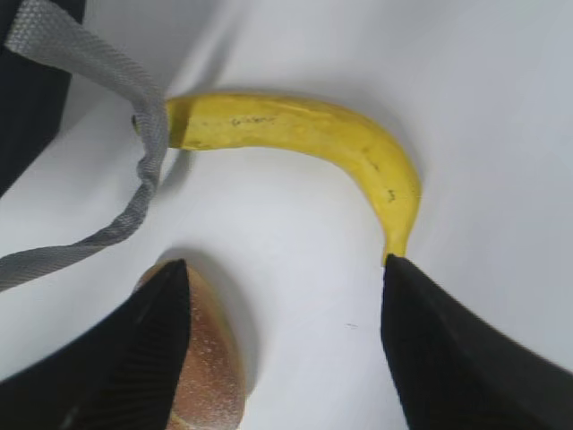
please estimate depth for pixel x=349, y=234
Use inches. Approximately 12.0 inches.
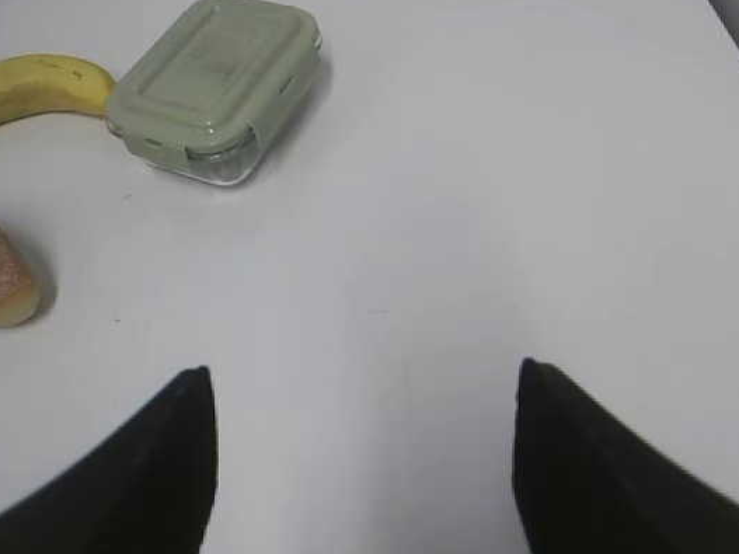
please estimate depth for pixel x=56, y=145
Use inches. Approximately 19.5 inches.
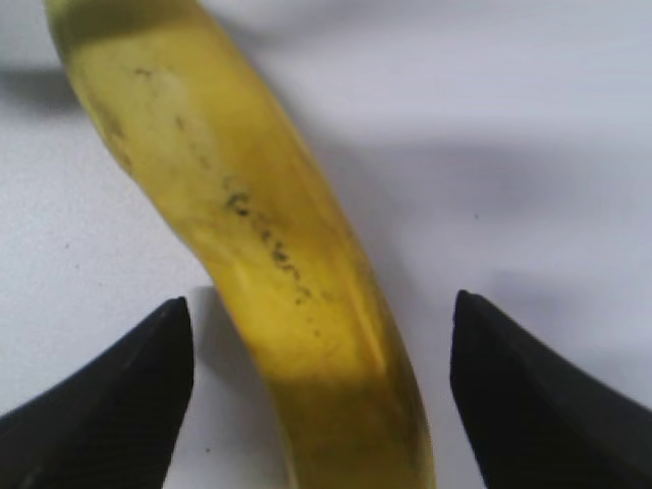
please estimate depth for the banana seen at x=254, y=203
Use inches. Approximately 3.9 inches.
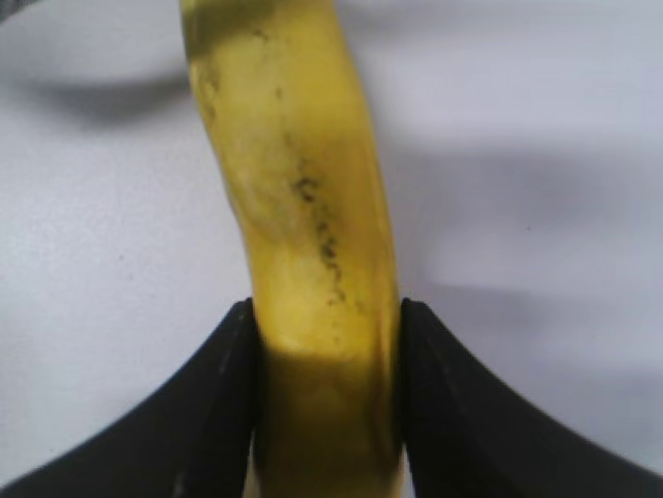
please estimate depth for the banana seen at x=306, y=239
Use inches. Approximately 3.7 inches.
